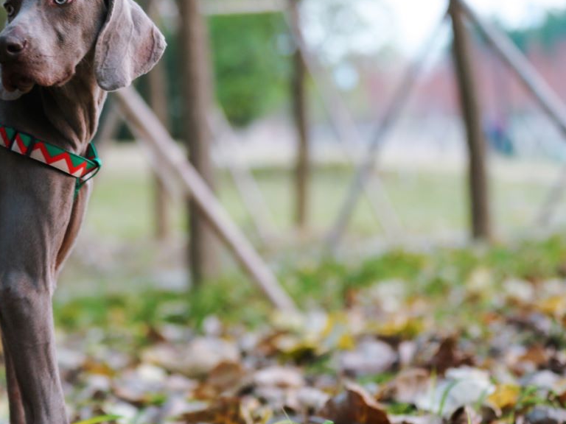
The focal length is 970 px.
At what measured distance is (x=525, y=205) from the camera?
20608 millimetres

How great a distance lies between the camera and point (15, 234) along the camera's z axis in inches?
105

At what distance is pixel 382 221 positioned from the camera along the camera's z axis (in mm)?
12821

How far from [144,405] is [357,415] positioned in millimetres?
1270

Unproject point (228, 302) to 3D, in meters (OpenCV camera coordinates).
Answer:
(-0.39, 0.65, 6.97)

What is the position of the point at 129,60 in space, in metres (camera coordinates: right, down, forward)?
(-0.44, -0.43, 2.71)

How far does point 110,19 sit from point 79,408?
88.4 inches

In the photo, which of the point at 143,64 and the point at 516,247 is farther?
the point at 516,247

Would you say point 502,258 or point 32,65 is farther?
point 502,258

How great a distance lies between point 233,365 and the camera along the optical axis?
4.52 meters

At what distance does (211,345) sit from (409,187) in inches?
809

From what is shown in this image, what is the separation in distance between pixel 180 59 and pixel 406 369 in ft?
14.4

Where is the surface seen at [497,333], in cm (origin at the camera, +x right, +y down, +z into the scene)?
(110, 63, 514)

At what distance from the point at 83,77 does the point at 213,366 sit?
2338 millimetres

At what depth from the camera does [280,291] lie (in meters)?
6.60

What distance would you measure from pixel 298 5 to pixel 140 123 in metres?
8.28

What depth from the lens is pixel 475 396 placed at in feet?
11.9

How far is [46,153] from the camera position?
8.84 ft

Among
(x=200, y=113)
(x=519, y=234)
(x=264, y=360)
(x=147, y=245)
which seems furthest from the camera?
(x=147, y=245)

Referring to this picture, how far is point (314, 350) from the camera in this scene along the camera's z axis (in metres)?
4.91

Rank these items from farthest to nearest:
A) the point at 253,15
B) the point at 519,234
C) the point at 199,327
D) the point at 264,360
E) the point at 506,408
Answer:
the point at 253,15 → the point at 519,234 → the point at 199,327 → the point at 264,360 → the point at 506,408

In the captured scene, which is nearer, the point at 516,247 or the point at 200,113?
the point at 200,113

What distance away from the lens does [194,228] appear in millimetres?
8061
